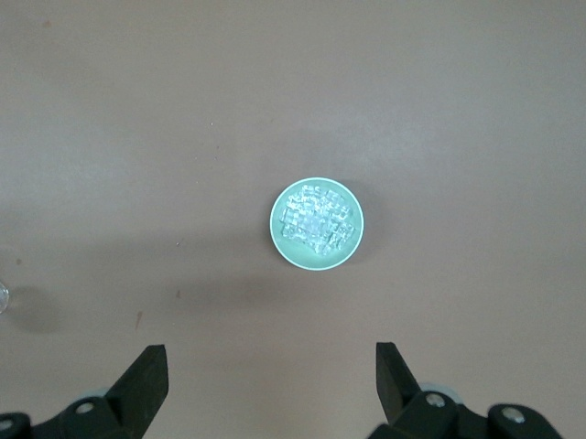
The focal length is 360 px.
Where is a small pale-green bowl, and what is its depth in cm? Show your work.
Pixel: (298, 253)
Edge pixels: (270, 224), (363, 224)
Size in pixels = 363 - 270 = 93 px
Real size ≈ 13.6 cm
Depth = focal length * real size / size in pixels = 360 * 13.6 / 93 = 52.6 cm
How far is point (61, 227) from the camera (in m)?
0.587
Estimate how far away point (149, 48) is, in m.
0.545
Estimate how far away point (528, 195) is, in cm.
53.7
